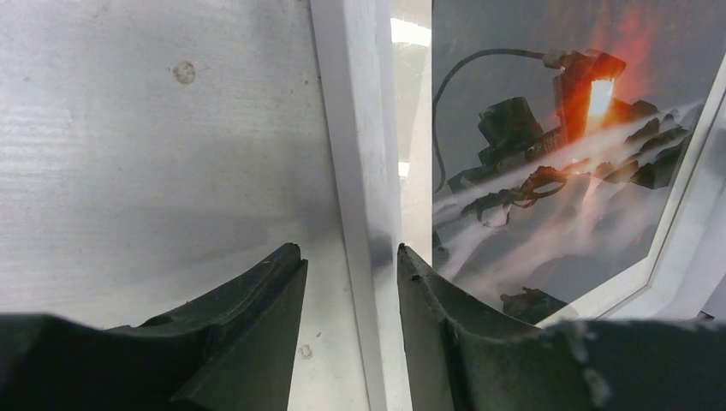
the surface at (261, 217) distance to camera (mm) ... 150
the surface at (449, 235) distance to camera (mm) ... 205
the surface at (121, 253) distance to camera (mm) ... 130
the surface at (258, 322) distance to camera (mm) ... 85
the surface at (171, 44) distance to camera (mm) ... 111
